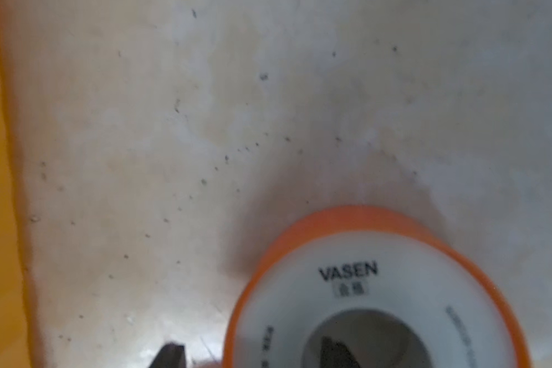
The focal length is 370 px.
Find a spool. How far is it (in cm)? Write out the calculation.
Pixel: (359, 279)
Edge pixels: (224, 349), (526, 349)
Size in pixels = 526 - 224 = 302 px
True size ≈ 6.9 cm
Depth = focal length × true size / size in pixels = 370 × 6.9 / 302 = 8.5 cm
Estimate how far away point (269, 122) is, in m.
0.12
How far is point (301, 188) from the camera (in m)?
0.12
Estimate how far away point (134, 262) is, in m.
0.12
